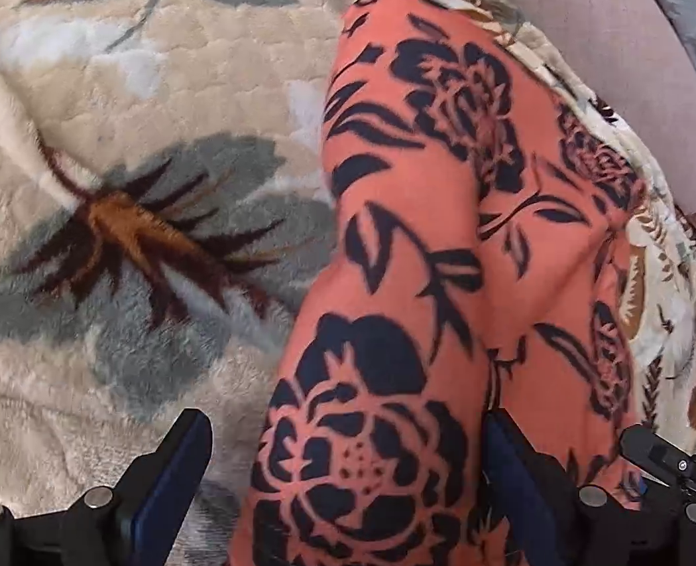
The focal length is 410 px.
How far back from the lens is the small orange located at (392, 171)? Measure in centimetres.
Not in the image.
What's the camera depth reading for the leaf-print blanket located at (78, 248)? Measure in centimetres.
11.6 cm.
